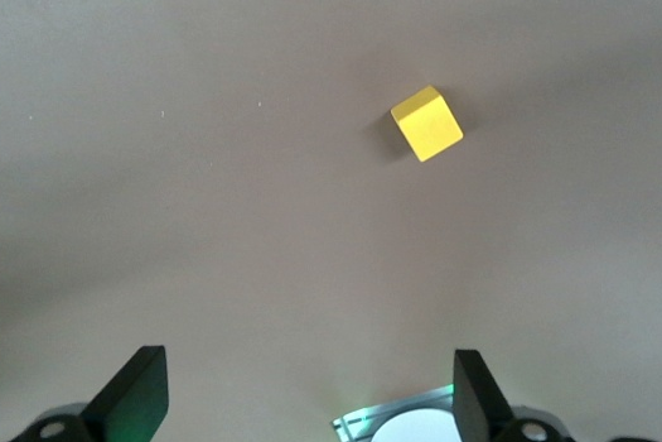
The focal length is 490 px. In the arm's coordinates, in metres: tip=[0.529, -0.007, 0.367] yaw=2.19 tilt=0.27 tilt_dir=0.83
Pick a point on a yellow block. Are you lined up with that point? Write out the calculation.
Yellow block: at (424, 118)
Spot straight below the gripper: (312, 111)
Offset right in the image ≈ 0.108 m
Offset up in the image ≈ -0.001 m
Image right, in the arm's axes = (cos(yaw), sin(yaw)) = (cos(2.19), sin(2.19)) = (-0.580, 0.814)
Image up, in the arm's axes = (-sin(yaw), cos(yaw)) = (-0.814, -0.580)
Move = offset right * image right + offset up * image up = 0.108 * (-0.580, 0.814) + (-0.001) * (-0.814, -0.580) = (-0.062, 0.088) m
Goal = tip + move = (0.529, -0.007) + (-0.062, 0.088) = (0.467, 0.081) m
Length of the move = sqrt((-0.062)^2 + 0.088^2) = 0.108 m
Lined up (within 0.02 m)? 0.108 >= 0.02, so no
